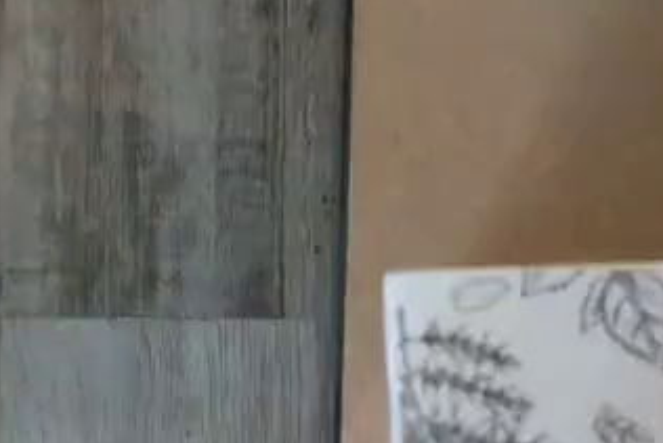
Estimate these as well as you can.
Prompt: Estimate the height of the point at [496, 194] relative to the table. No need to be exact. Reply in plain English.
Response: It's 0 centimeters up.

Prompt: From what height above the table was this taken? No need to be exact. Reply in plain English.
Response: It's 30 centimeters up.

